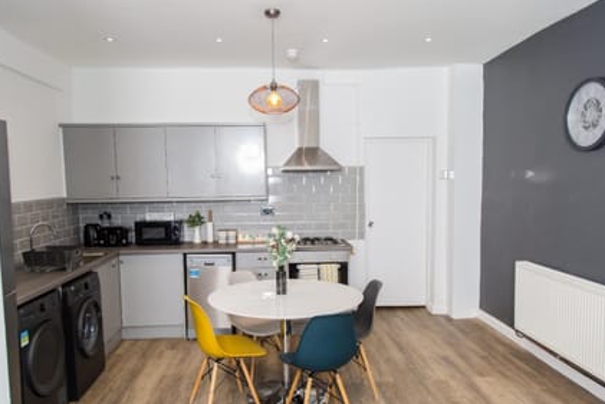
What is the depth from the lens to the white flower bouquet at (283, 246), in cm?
334.2
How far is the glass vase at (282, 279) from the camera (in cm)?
342.6
